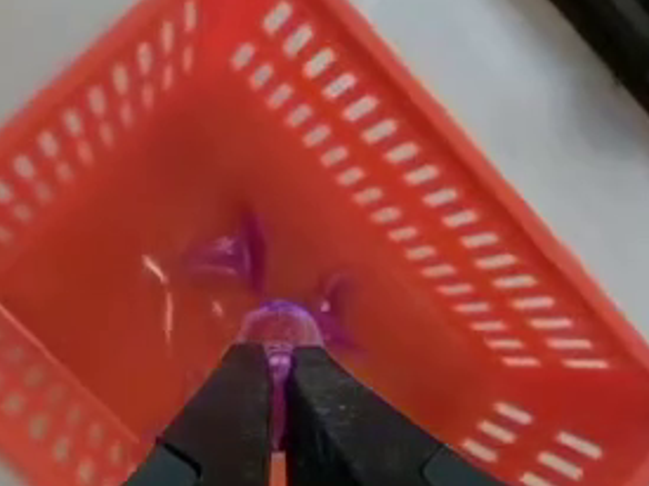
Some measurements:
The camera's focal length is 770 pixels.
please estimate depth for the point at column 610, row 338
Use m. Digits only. 0.183
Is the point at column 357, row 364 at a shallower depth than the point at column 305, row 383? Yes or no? No
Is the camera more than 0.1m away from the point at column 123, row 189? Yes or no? Yes
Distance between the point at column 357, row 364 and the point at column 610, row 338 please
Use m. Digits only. 0.066
